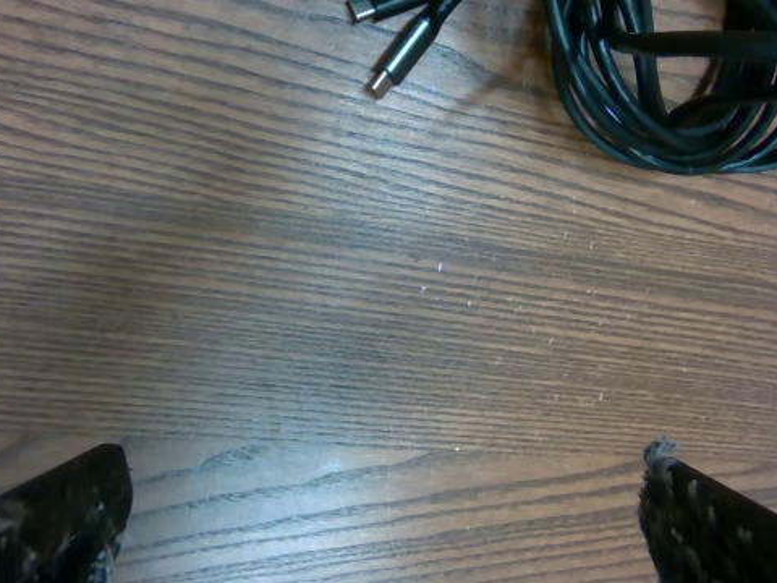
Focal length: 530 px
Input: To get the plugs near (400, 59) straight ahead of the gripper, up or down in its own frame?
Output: up
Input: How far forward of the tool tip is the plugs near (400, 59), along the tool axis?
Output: approx. 4.7 inches
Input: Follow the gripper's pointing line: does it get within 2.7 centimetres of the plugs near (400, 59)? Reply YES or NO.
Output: NO
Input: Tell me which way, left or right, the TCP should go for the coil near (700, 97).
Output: right
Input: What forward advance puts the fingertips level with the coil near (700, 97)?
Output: approx. 5.2 inches
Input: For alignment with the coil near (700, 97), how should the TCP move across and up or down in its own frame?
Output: 4.5 inches right / 2.1 inches up
